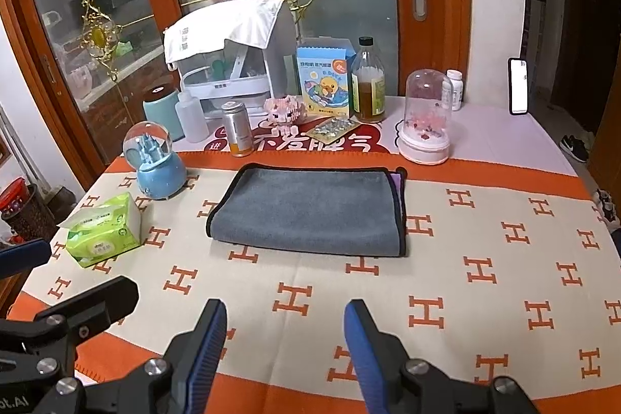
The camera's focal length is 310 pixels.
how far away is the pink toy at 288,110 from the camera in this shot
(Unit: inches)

I'd say 25.6 inches.

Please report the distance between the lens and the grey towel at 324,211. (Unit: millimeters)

485 millimeters or so.

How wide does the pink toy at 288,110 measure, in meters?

roughly 0.086 meters

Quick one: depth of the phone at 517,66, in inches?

I'd say 22.7 inches.

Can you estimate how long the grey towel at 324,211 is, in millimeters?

Approximately 301 millimeters.

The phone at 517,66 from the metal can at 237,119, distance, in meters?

Roughly 0.744 meters in a straight line.

